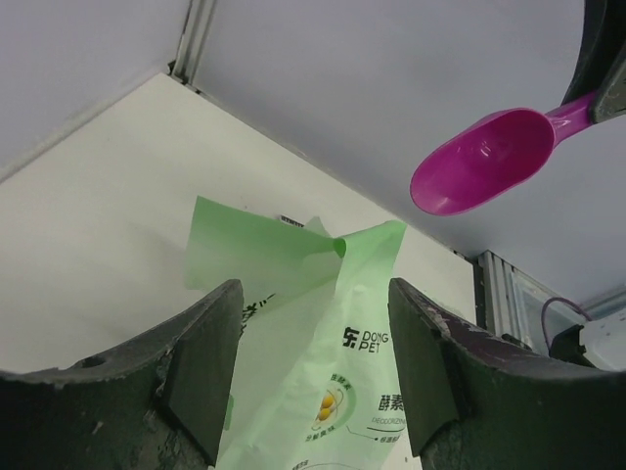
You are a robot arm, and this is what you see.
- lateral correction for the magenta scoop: right
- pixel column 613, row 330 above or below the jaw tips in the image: below
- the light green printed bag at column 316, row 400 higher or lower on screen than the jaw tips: lower
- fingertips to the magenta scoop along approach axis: 15.1 cm
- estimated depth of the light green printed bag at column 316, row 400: 22.3 cm
